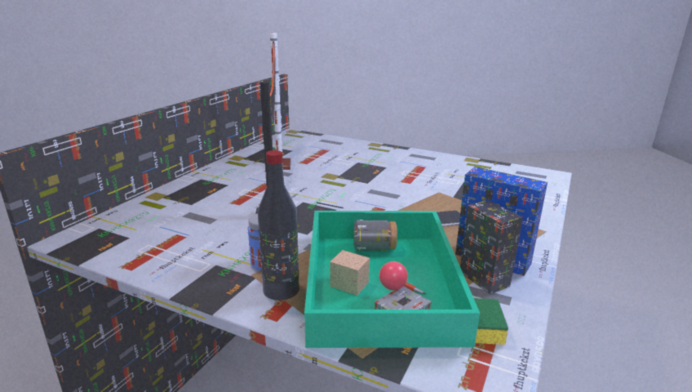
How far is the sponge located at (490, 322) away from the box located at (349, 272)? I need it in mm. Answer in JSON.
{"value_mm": 285}
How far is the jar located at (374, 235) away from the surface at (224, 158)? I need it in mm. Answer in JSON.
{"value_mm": 851}
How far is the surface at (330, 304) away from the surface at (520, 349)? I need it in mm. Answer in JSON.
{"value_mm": 361}
